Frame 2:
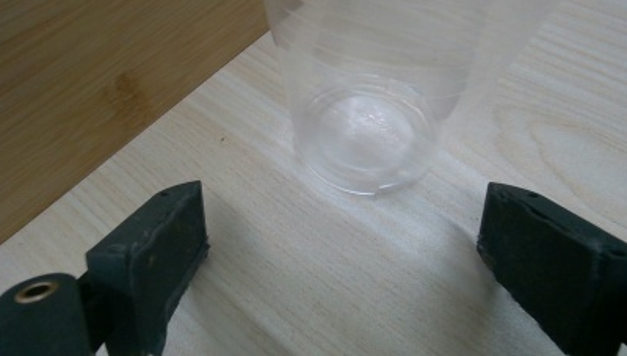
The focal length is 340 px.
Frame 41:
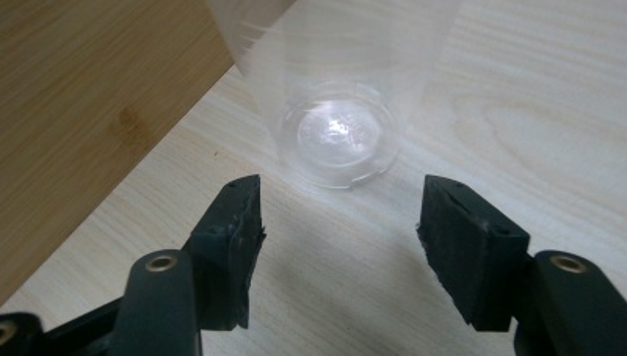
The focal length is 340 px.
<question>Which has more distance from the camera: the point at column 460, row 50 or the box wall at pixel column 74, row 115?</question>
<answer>the point at column 460, row 50</answer>
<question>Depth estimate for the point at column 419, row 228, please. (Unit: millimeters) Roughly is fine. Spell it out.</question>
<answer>one hundred sixteen millimetres</answer>
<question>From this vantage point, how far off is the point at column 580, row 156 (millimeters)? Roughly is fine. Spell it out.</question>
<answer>one hundred twenty-six millimetres</answer>
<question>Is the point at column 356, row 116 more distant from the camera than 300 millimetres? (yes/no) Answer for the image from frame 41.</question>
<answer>no</answer>
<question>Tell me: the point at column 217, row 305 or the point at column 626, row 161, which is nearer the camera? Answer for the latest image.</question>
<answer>the point at column 217, row 305</answer>
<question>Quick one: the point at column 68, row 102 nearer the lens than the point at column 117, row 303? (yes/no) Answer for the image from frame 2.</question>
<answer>no</answer>
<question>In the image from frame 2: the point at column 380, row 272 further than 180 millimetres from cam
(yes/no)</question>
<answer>no</answer>
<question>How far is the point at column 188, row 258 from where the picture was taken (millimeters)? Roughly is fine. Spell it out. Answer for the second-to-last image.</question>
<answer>seventy-eight millimetres</answer>
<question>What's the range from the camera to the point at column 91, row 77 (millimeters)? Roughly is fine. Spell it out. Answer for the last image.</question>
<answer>one hundred seven millimetres</answer>
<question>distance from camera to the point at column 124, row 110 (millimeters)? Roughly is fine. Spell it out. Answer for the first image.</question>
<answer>one hundred eleven millimetres</answer>
